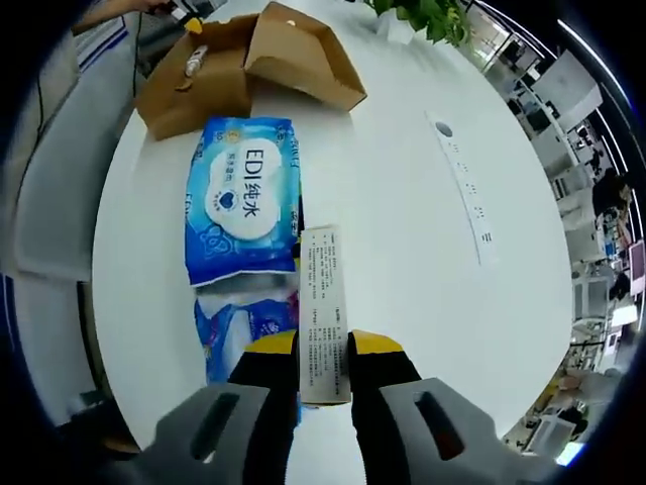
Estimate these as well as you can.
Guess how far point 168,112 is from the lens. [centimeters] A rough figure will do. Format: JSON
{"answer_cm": 18}
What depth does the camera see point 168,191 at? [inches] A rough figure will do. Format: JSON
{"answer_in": 8}
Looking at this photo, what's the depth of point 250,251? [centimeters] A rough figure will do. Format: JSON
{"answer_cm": 18}
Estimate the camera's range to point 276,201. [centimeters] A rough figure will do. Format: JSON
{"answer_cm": 19}
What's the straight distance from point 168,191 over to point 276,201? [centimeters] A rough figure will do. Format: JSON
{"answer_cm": 15}
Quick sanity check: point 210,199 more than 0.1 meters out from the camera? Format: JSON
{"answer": true}
